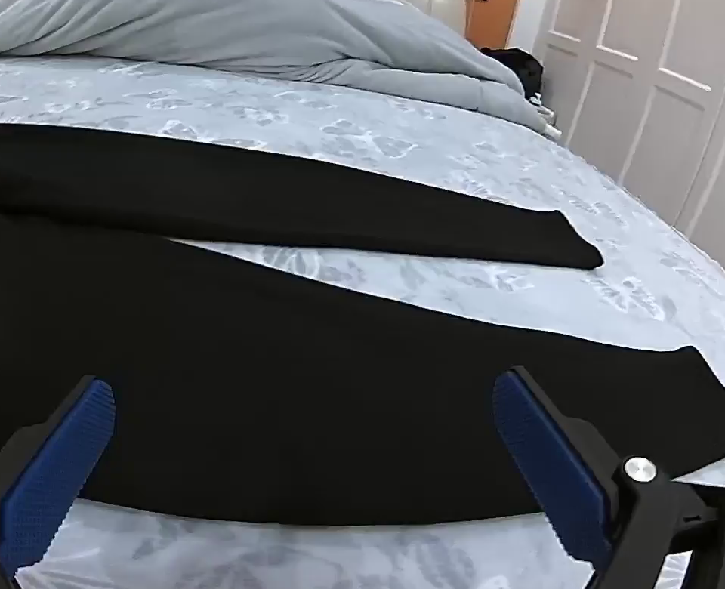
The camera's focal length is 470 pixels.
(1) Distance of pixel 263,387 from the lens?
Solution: 21.8 cm
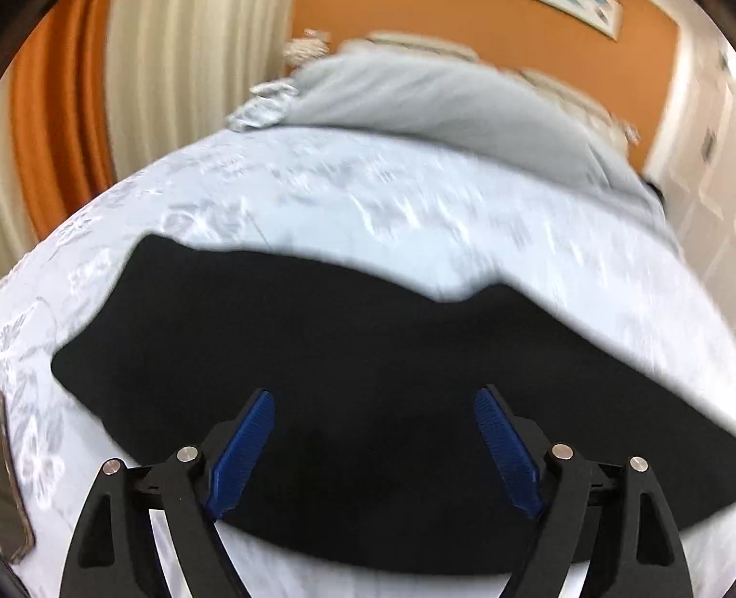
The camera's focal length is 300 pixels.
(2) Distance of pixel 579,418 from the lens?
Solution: 17.1 cm
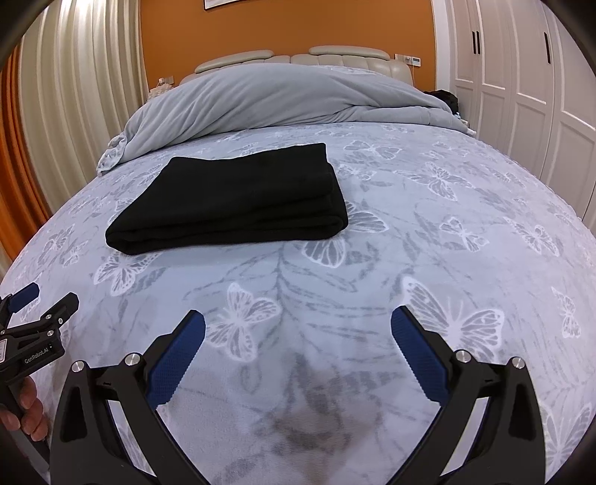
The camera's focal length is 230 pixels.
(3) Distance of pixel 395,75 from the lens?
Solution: 125.4 cm
